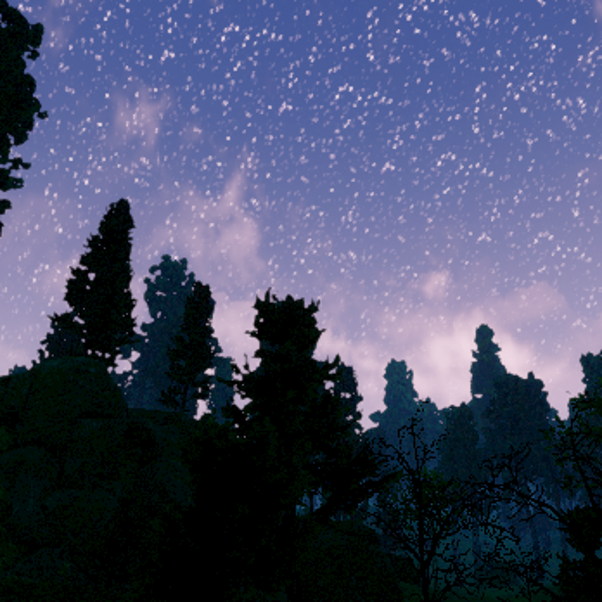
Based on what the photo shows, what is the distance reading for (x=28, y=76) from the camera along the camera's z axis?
5184 centimetres

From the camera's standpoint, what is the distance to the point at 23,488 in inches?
1014

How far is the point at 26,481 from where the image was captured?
26.0 m

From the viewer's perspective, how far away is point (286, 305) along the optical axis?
65.9ft

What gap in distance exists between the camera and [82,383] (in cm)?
2971

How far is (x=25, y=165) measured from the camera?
5740 centimetres

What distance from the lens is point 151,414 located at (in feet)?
143
